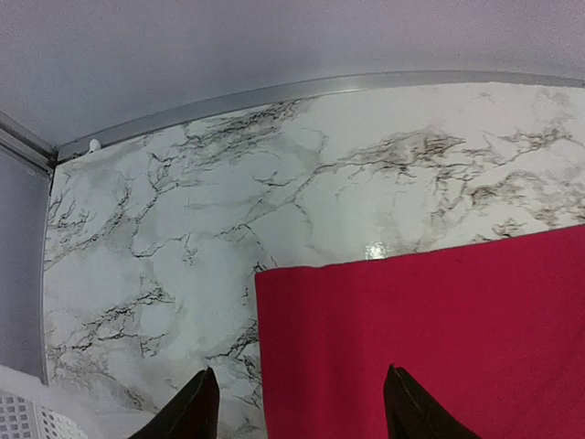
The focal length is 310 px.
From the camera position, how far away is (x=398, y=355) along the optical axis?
0.645 ft

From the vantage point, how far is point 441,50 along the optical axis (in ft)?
0.790

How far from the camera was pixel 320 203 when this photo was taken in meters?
0.236

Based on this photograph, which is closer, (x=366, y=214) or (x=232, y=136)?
(x=366, y=214)

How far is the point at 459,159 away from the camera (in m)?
0.232

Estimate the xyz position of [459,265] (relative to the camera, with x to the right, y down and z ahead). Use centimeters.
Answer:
(12.1, 3.0, 20.9)

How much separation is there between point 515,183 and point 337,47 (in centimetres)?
19.6

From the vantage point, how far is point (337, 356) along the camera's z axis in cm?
20.2

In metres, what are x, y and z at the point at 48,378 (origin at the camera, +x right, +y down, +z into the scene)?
(-0.260, 0.159, 0.221)

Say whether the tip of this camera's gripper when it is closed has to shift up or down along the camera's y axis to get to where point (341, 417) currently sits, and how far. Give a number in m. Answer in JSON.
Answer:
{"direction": "down", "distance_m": 0.083}

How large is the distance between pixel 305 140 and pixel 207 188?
93 mm

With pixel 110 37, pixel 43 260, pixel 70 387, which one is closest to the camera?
pixel 110 37

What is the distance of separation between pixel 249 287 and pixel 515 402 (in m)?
0.230

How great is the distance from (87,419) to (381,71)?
442mm

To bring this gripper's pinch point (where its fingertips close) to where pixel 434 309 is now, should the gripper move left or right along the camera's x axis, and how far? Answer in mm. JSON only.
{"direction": "right", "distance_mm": 97}

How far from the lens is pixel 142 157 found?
27.0 cm

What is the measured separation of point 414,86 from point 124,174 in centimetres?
29.2

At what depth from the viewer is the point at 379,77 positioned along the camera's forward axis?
0.870ft

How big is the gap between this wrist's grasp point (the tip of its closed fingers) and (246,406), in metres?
0.140

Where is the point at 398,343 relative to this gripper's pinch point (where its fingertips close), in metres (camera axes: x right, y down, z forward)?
(0.069, 0.030, 0.106)

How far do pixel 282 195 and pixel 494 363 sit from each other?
21.2 cm

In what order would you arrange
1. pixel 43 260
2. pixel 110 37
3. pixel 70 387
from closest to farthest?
pixel 110 37, pixel 70 387, pixel 43 260

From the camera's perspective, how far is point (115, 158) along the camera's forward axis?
275 millimetres

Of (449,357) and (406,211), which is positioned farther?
(406,211)

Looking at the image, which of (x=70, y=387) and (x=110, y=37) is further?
(x=70, y=387)

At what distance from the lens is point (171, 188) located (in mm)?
256

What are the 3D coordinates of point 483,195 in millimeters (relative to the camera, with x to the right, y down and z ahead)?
(152, -25, 222)
